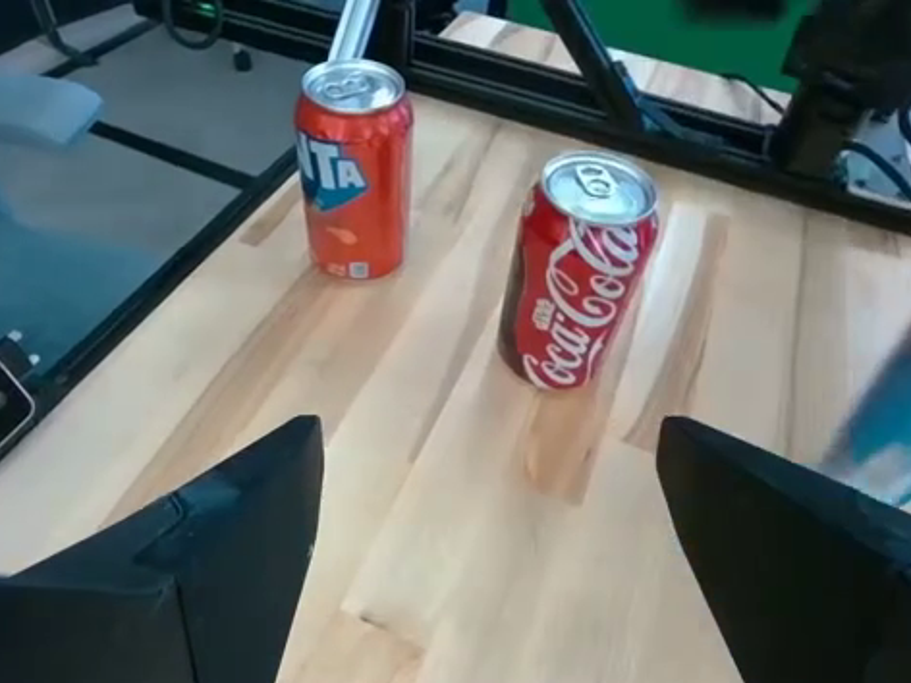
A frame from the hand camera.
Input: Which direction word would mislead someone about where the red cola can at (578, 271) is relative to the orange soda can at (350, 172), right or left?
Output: left
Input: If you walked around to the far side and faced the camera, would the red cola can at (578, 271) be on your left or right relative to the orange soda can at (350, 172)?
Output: left
